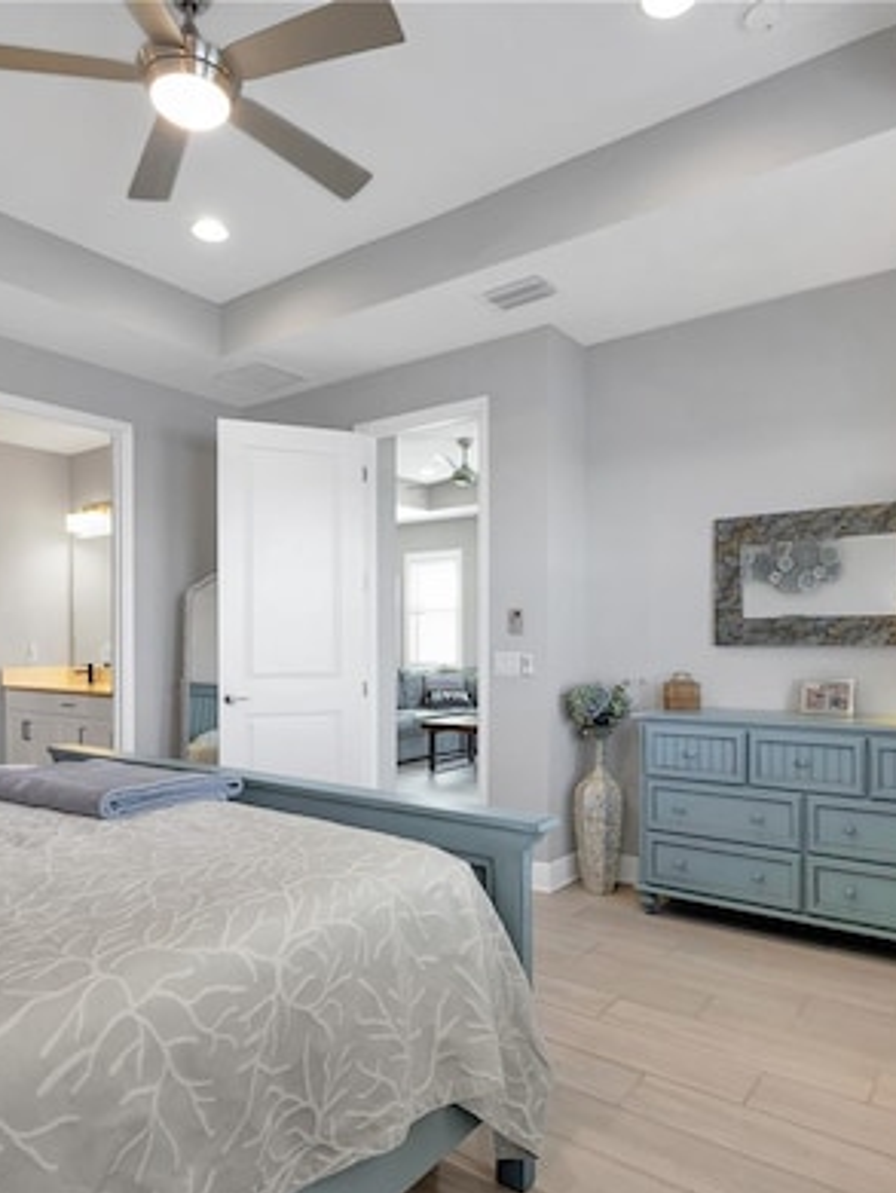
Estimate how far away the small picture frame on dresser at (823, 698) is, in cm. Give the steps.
Edges: (796, 698), (856, 698)
Real size ≈ 24.8 cm
Size in the image = 856 − 796 = 60 px
Focal length ≈ 770 px
Distance = focal length × real size / size in the image = 770 × 24.8 / 60 = 318.3 cm
